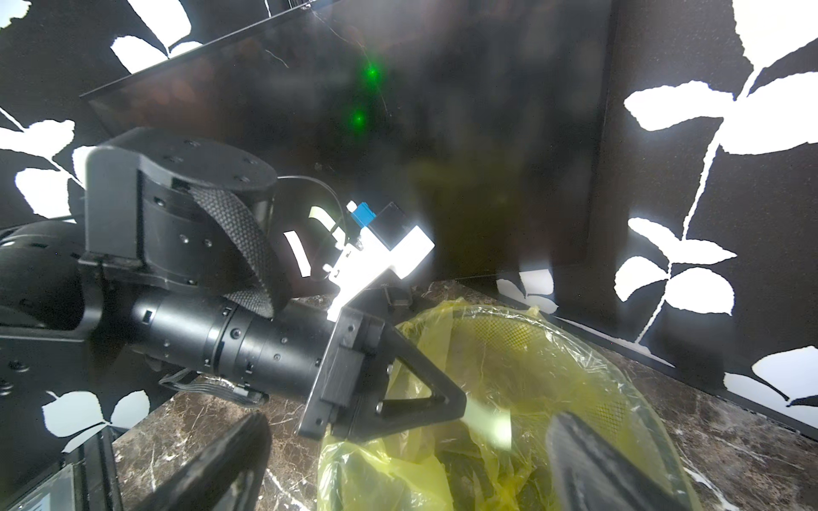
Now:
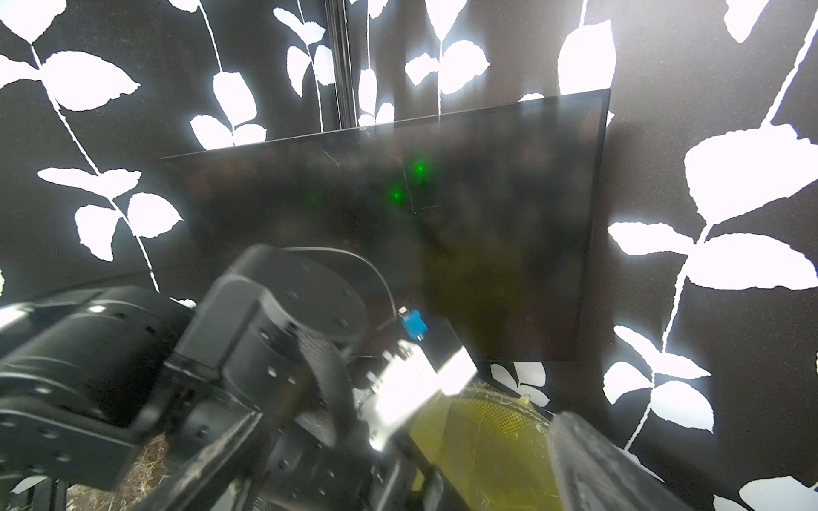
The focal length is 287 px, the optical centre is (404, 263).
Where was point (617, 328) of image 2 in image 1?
[632, 221]
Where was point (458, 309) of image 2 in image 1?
[454, 224]
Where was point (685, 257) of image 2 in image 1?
[720, 121]
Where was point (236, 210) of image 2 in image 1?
hidden
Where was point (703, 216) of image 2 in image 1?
[750, 60]
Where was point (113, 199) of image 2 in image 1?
[52, 158]
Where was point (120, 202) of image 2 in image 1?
[62, 160]
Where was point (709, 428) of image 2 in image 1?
[728, 311]
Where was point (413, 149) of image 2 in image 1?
[374, 26]
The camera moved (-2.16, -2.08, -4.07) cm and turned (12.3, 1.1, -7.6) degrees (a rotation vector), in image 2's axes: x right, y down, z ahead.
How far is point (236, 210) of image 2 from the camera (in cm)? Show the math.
Match in image 1: hidden, so can't triangulate
Depth: about 45.0 cm
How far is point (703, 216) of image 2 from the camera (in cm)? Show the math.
Match in image 1: (750, 60)
Lens distortion: small, but non-square pixels can throw off triangulation
Depth: about 35.9 cm
